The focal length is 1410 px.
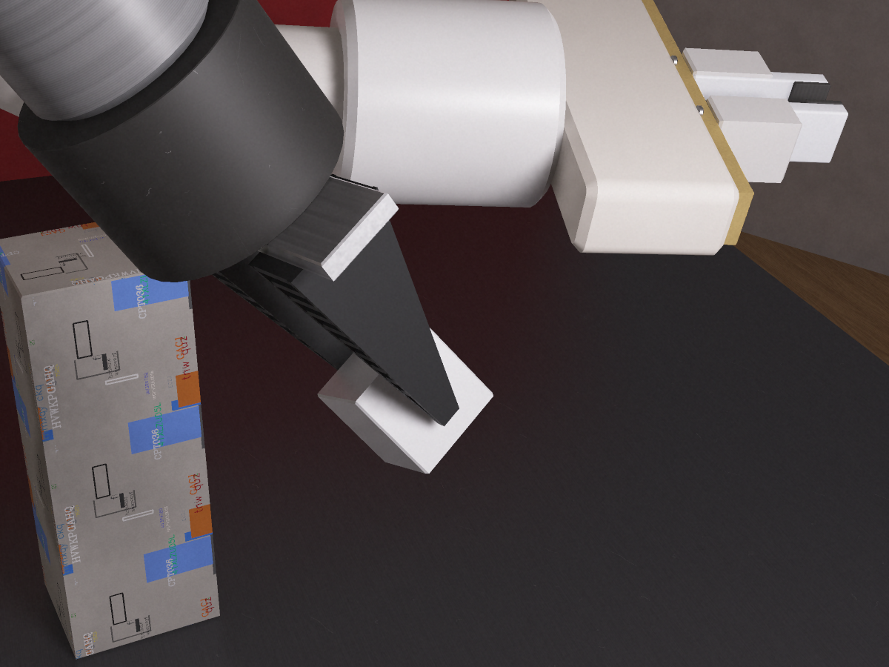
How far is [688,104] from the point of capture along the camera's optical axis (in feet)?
1.614

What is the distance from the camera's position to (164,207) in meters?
0.323

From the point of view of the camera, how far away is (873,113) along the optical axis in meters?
2.732

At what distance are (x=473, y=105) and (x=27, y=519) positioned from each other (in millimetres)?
438

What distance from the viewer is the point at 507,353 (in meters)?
0.955

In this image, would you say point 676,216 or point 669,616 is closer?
point 676,216

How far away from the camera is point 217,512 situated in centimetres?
79.0

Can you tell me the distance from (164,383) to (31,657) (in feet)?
0.521

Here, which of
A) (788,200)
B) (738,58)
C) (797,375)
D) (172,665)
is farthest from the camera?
(788,200)

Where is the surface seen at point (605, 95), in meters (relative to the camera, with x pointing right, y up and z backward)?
(0.056, 0.083, -0.489)

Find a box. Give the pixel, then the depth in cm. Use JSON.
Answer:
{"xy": [110, 436], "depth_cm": 63.7}

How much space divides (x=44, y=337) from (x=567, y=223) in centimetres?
25.2

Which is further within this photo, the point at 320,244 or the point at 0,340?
the point at 0,340

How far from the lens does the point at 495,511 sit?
0.791m

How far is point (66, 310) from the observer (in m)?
0.601

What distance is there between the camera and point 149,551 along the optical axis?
673mm

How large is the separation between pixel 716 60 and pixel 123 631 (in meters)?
0.391

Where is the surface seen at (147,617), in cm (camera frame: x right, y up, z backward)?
(-14.5, -13.9, -68.9)
